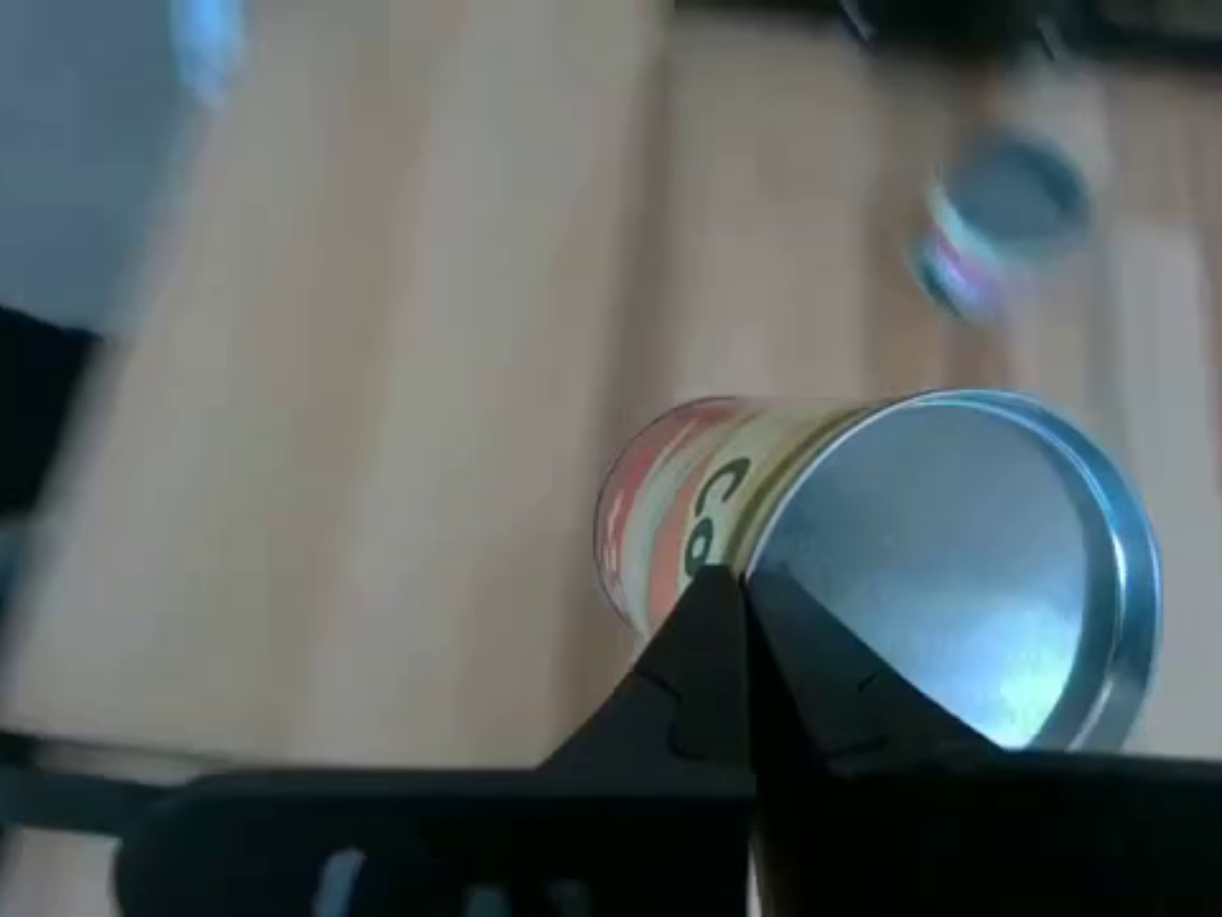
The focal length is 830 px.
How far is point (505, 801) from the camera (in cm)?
3.5
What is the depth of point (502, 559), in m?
0.31
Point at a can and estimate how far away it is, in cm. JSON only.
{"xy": [1009, 192], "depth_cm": 36.2}
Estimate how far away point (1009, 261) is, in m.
0.36
